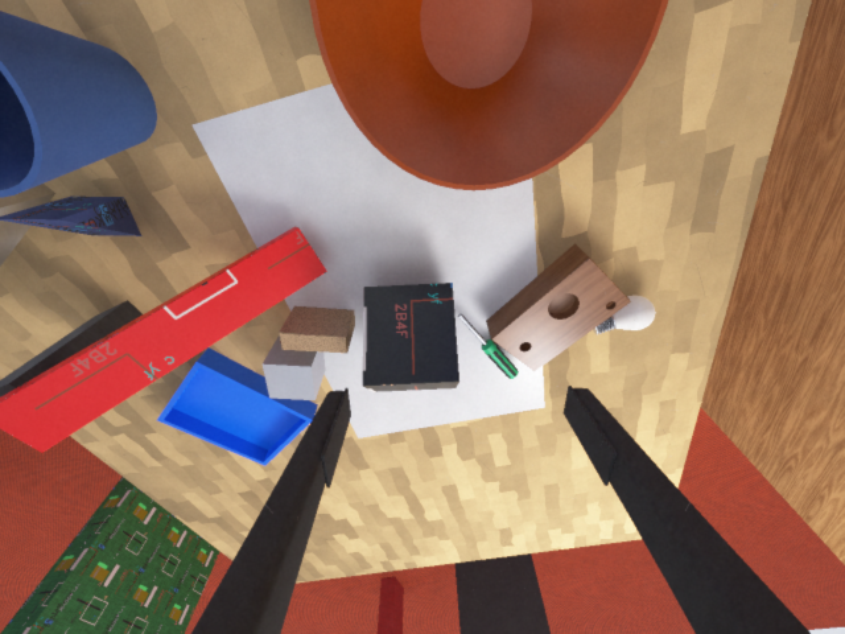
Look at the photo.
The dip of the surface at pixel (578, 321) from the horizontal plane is 1°.
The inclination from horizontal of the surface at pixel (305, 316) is 90°.
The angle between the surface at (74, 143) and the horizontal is 83°.
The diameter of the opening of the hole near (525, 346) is 1 cm.
